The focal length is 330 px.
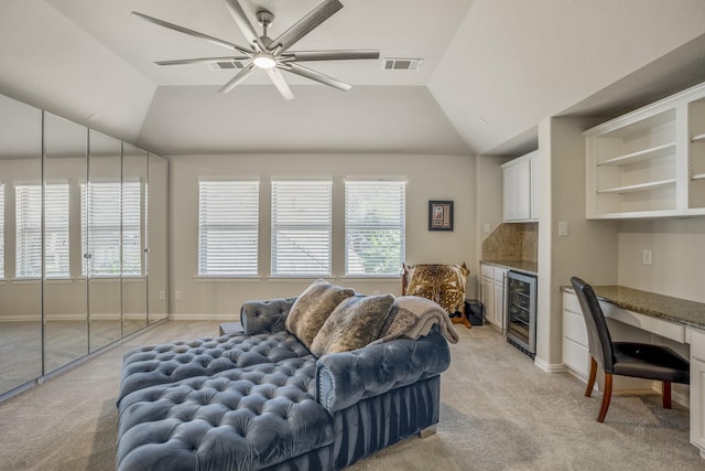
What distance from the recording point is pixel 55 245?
303 centimetres

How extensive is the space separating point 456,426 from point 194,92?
14.4 ft

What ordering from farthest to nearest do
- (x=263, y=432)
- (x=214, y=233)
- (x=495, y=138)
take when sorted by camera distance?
(x=214, y=233), (x=495, y=138), (x=263, y=432)

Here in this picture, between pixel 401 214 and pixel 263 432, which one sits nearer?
pixel 263 432

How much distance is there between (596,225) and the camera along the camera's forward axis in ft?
10.3

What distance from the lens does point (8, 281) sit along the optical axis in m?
2.64

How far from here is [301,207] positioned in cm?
499

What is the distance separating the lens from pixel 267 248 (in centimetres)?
497

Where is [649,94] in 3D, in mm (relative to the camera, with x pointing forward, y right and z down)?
(2600, 2315, -1099)

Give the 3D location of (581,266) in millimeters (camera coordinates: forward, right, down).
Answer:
(3143, 2155, 291)

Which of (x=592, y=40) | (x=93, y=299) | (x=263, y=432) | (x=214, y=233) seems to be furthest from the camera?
(x=214, y=233)

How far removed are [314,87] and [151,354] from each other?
325cm

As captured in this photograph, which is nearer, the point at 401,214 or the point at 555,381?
the point at 555,381

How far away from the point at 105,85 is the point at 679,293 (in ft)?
18.6

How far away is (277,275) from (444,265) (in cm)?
245

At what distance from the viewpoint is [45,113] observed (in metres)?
2.92

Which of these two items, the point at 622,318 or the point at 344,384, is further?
the point at 622,318

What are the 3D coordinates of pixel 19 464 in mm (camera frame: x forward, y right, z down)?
(1879, -1878, 1291)

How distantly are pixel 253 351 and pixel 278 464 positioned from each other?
0.96 metres

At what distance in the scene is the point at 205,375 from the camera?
2094mm

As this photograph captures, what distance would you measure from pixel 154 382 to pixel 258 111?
336 cm

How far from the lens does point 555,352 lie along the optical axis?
3150 millimetres

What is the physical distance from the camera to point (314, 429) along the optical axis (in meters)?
1.58
